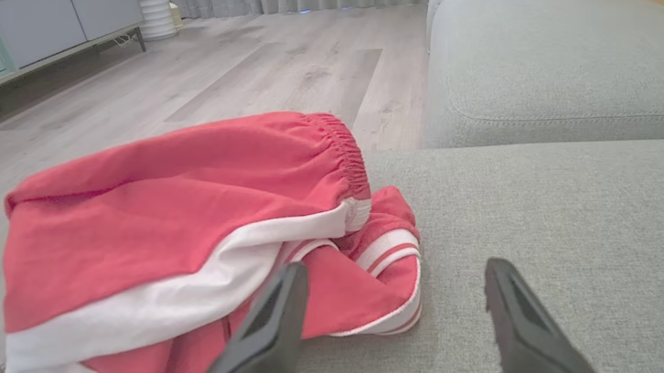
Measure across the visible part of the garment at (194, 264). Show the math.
Physical span ≈ 16.9 cm
Edge pixels: (6, 351), (368, 184)
Span in the image = √((368 - 6)² + (351 - 184)²) = 399 px
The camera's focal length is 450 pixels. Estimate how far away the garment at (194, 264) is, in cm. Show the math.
Depth = focal length × physical span / span in the image = 450 × 16.9 / 399 = 19.1 cm
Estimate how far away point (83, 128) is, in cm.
164.2
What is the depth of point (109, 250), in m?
0.182
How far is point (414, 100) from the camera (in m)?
1.627
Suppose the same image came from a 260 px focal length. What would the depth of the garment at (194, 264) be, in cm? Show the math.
Depth = focal length × physical span / span in the image = 260 × 16.9 / 399 = 11.0 cm
